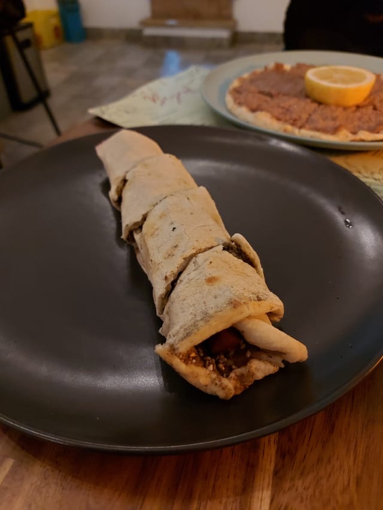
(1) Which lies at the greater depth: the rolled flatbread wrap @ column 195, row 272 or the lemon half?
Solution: lemon half
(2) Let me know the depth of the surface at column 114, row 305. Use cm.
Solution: 36.9
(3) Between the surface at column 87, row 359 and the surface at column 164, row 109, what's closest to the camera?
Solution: surface at column 87, row 359
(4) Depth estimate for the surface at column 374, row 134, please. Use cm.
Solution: 45.4
